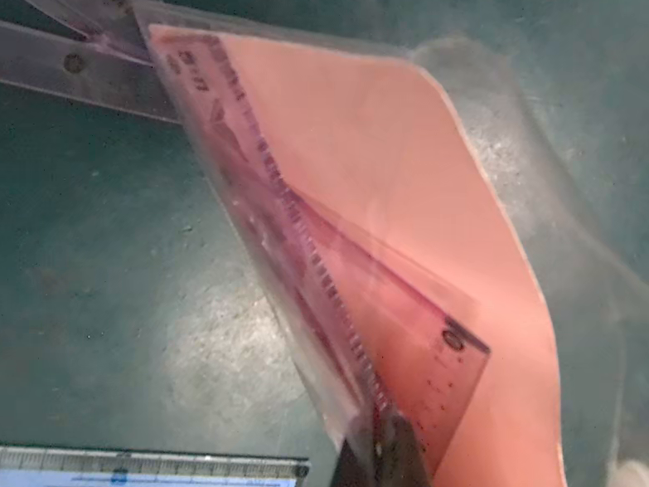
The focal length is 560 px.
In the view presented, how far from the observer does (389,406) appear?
0.10 metres

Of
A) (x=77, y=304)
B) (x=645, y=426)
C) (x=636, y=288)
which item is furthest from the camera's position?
(x=645, y=426)

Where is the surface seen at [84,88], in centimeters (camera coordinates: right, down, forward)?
(-5.4, -3.4, 13.0)

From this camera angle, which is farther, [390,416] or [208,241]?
[208,241]

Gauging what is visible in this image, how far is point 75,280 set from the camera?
0.486 feet

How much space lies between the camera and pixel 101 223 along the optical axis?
0.471ft

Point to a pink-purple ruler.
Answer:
(367,277)

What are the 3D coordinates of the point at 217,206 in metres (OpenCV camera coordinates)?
(-0.027, -0.010, 0.148)

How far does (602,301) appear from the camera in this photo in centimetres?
18.9

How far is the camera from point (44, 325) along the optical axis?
15.1cm

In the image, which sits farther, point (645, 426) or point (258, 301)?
point (645, 426)

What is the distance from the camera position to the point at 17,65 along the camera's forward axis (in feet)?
0.41

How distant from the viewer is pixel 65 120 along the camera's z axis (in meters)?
0.13

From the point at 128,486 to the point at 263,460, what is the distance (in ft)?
0.12

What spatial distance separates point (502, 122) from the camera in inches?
6.10

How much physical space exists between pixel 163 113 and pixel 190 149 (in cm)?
1.0

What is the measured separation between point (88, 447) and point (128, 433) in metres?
0.01

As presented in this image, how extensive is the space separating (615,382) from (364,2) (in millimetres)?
159
